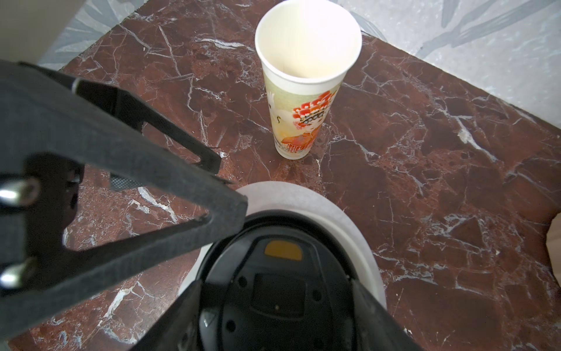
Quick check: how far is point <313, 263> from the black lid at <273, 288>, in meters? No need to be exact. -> 0.02
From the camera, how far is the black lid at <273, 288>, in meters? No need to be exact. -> 0.09
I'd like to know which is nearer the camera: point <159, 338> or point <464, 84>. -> point <159, 338>
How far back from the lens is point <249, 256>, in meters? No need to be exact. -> 0.09
